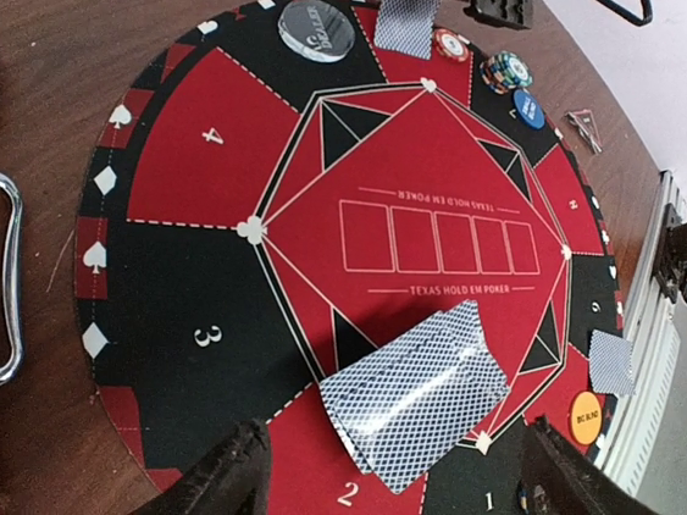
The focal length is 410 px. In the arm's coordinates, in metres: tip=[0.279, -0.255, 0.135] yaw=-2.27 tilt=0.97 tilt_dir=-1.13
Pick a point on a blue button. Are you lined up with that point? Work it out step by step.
Blue button: at (528, 109)
Spot straight below the gripper: (273, 419)
Error right in the picture ~ 0.236 m
Error up in the picture ~ 0.300 m
Picture right, in the arm's axes = (cos(yaw), sin(yaw)) = (cos(-2.27), sin(-2.27)) = (-0.644, -0.765)
Picture up, in the arm's axes = (-sin(yaw), cos(yaw)) = (0.765, -0.644)
Move = error right * picture right + error up * picture up = 0.236 * (-0.644, -0.765) + 0.300 * (0.765, -0.644) = (0.078, -0.374) m
Target = tip + move = (0.279, -0.255) + (0.078, -0.374) = (0.357, -0.629) m
Length of the move = sqrt(0.078**2 + (-0.374)**2) = 0.382 m
Lined up (within 0.02 m)? 0.382 >= 0.02, so no
